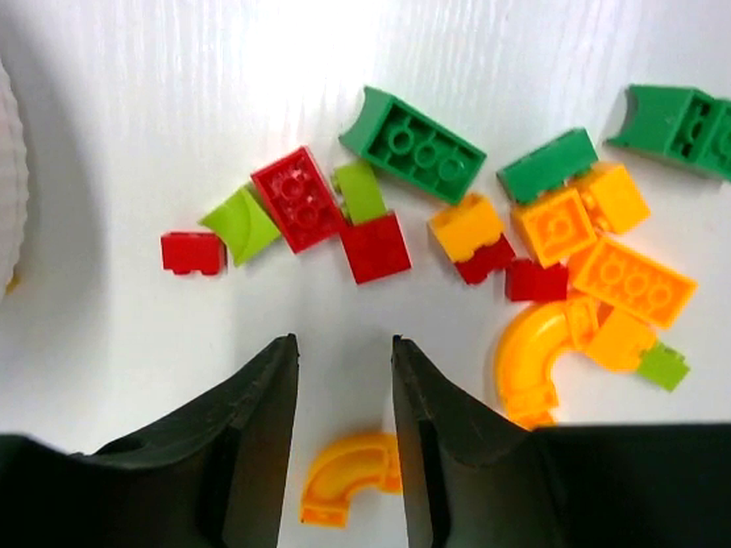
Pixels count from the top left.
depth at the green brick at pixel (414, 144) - 133 millimetres.
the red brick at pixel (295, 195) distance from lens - 137 millimetres.
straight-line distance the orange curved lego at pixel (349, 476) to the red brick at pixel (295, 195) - 90 millimetres.
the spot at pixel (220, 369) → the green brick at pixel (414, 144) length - 88 millimetres.
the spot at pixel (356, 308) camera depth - 152 millimetres.
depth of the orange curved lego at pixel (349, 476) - 163 millimetres.
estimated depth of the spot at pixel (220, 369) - 157 millimetres.
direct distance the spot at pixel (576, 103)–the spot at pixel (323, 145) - 68 millimetres.
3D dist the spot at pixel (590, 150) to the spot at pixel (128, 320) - 138 millimetres.
